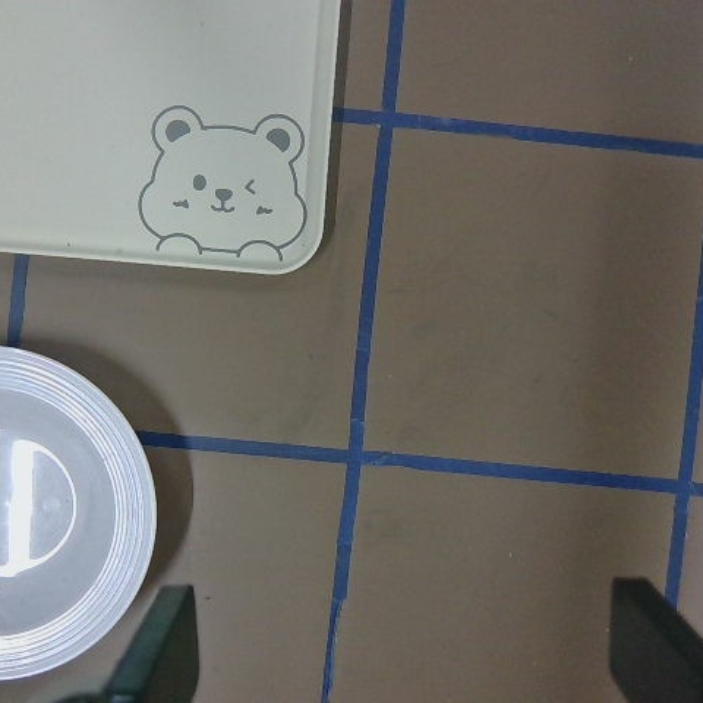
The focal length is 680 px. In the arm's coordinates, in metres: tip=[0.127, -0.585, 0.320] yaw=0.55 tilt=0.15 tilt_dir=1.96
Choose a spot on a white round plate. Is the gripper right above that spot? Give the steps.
White round plate: at (18, 508)
Spot straight below the gripper: (357, 449)
Error right in the picture ≈ -0.240 m
Error up in the picture ≈ -0.035 m
Picture right, in the arm's axes = (cos(yaw), sin(yaw)) = (cos(0.55), sin(0.55)) = (0.853, 0.523)
Picture up, in the arm's axes = (-sin(yaw), cos(yaw)) = (-0.523, 0.853)
Move = error right × picture right + error up × picture up = -0.240 × (0.853, 0.523) + (-0.035) × (-0.523, 0.853) = (-0.186, -0.155) m
New position = tip + move = (0.127, -0.585) + (-0.186, -0.155) = (-0.059, -0.740) m
Length of the move = √((-0.186)² + (-0.155)²) = 0.242 m
Lined up (within 0.02 m)? 0.242 ≥ 0.02, so no
